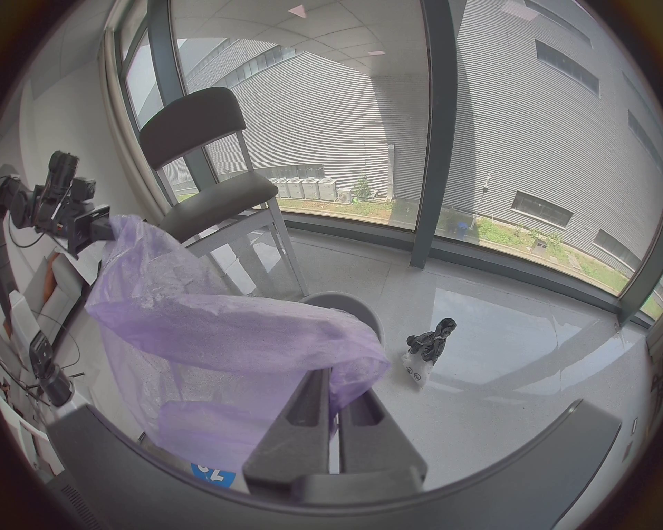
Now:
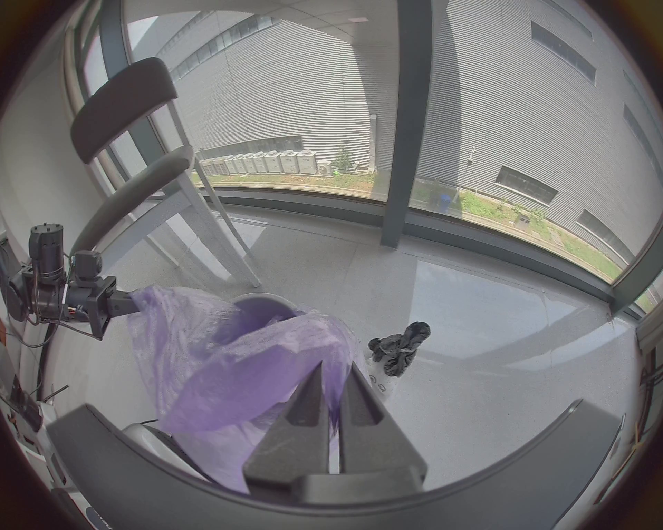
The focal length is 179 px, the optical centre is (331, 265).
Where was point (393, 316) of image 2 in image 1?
[422, 322]
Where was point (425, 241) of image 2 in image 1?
[446, 263]
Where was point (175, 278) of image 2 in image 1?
[222, 284]
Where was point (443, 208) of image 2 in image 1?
[460, 235]
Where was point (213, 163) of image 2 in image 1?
hidden
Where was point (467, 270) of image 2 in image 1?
[482, 286]
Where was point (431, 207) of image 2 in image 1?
[448, 234]
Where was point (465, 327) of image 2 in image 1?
[482, 332]
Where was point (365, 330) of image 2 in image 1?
[397, 331]
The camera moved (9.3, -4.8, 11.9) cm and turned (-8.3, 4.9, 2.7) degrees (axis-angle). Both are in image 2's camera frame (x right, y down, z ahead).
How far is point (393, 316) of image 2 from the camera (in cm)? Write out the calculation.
Same point in image 1: (422, 322)
Lens distortion: too large to triangulate
Depth by eye ≈ 48.1 cm
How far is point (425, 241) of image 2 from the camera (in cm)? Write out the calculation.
Same point in image 1: (446, 263)
Lens distortion: too large to triangulate
Depth by eye ≈ 62.4 cm
